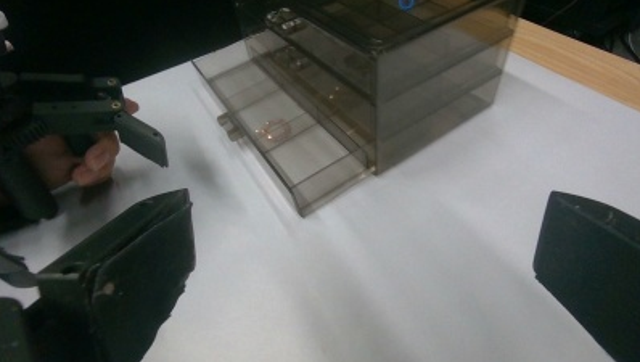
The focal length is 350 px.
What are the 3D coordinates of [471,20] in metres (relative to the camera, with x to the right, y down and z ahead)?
(0.097, -0.103, 0.220)

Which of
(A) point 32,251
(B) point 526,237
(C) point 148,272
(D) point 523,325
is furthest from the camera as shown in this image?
(A) point 32,251

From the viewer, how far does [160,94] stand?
0.392 metres

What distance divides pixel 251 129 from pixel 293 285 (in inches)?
6.35

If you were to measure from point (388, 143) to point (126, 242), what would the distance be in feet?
0.685

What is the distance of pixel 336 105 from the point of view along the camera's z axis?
10.60 inches

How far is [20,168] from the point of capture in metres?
0.242

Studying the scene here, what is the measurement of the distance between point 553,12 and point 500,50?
3.994 feet

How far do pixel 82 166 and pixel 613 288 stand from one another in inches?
12.00

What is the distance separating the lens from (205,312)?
0.222 meters

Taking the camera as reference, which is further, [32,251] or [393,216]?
[32,251]

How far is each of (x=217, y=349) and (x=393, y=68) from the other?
0.196 meters

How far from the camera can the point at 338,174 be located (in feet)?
0.851

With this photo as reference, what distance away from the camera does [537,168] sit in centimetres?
25.7

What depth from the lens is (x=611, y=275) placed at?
69mm

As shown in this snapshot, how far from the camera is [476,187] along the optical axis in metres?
0.254

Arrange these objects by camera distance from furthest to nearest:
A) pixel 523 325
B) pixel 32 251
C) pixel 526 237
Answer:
pixel 32 251 > pixel 526 237 > pixel 523 325

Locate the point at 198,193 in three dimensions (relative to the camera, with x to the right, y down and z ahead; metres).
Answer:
(-0.099, 0.011, 0.288)

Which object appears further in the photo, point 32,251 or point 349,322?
point 32,251

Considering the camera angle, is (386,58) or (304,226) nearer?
(386,58)

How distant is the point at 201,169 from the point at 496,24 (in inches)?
9.97

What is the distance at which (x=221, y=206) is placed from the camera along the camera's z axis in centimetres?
27.6

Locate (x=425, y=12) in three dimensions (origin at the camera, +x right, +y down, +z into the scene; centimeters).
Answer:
(9.2, -14.7, 30.2)
